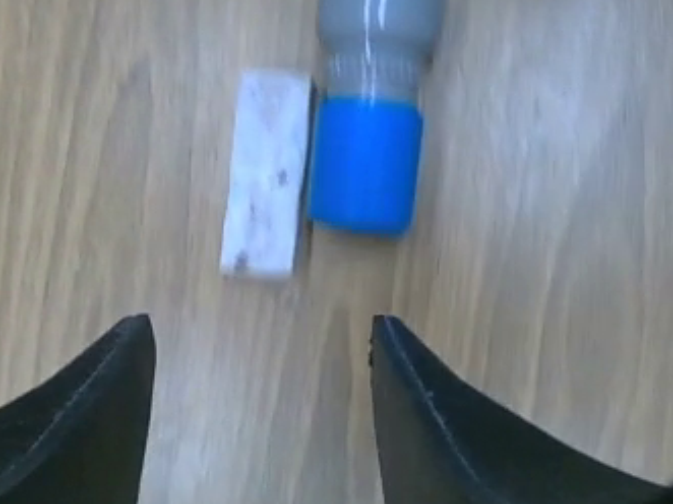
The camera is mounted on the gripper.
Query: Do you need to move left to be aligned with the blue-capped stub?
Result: no
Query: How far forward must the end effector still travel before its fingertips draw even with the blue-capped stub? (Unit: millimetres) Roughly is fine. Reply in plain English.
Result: In the pointing direction, the distance still to close between the jaws and the blue-capped stub is 61 mm.
